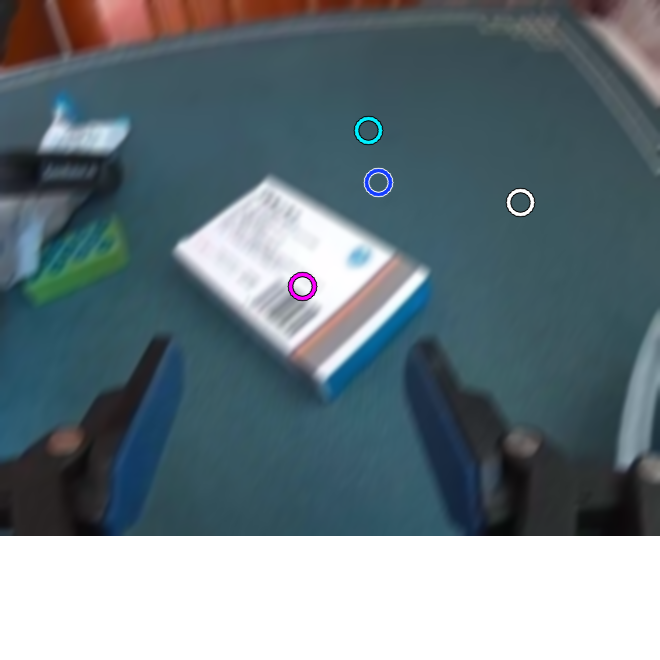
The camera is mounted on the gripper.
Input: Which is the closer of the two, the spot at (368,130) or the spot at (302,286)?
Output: It looks like the spot at (302,286) is nearer.
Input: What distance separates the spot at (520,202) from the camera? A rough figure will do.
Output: That's 241 millimetres.
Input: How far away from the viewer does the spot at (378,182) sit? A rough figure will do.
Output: The depth is 262 millimetres.
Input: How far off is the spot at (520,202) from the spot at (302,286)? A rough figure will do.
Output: About 129 millimetres apart.
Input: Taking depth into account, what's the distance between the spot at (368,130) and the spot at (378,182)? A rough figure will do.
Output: Estimated: 52 millimetres.
